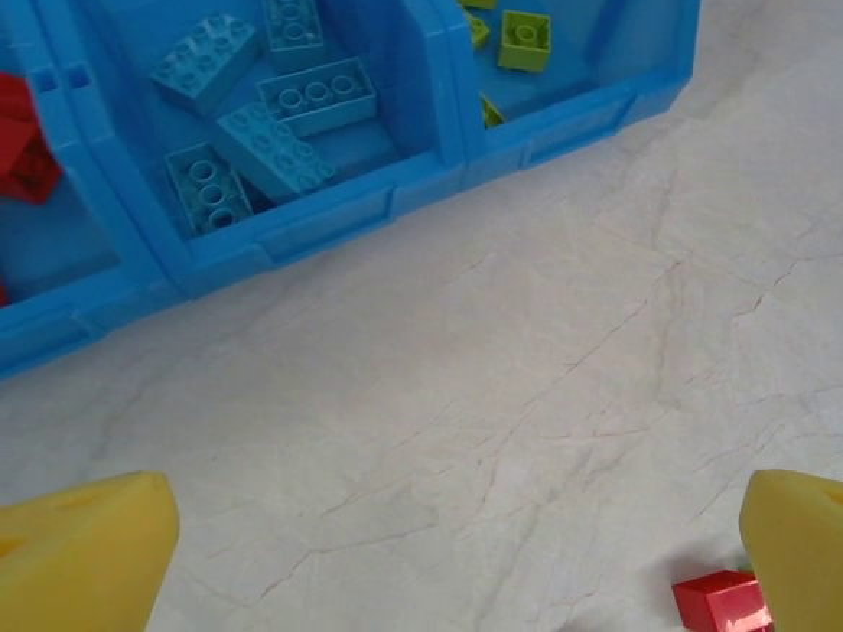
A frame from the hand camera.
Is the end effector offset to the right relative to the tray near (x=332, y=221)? Yes.
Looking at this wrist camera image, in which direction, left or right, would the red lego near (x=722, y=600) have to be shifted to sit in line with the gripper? Left.
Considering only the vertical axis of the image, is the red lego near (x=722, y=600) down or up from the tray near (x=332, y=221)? Down.
